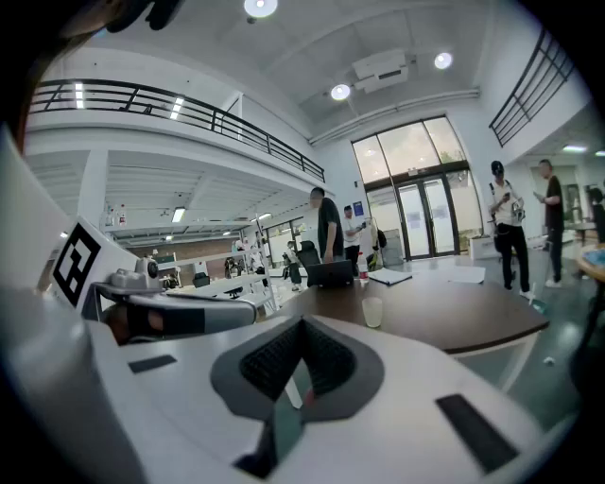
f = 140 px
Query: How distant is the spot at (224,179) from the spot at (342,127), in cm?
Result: Roughly 376.8 centimetres.
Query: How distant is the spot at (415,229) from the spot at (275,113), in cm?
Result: Roughly 493.0 centimetres.
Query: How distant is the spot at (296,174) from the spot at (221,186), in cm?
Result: Roughly 152.1 centimetres.
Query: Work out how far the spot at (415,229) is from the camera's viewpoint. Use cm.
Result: Roughly 339.6 centimetres.
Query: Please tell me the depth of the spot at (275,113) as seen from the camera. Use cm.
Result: Roughly 295.3 centimetres.
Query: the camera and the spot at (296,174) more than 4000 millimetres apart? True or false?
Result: False.
